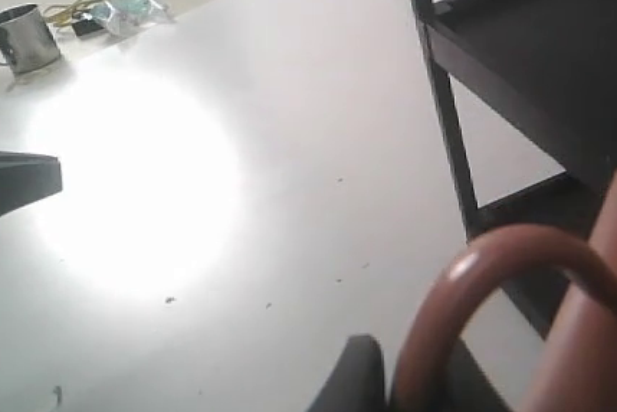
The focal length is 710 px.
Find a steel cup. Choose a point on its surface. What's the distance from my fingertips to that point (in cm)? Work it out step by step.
Where the fingertips would meet: pixel (400, 404), depth ≈ 12.0 cm
Steel cup: pixel (17, 35), depth ≈ 112.7 cm
Forward = object depth - fingertip depth = 112.7 - 12.0 = 100.7 cm
Right of the fingertips ≈ -58.8 cm
Down from the fingertips ≈ -30.1 cm
Straight-line distance = √(forward² + right² + down²) = √(100.7² + (-58.8)² + (-30.1)²) = 120.4 cm
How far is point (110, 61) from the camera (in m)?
1.11
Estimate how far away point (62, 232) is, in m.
0.70
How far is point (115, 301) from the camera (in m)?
0.58
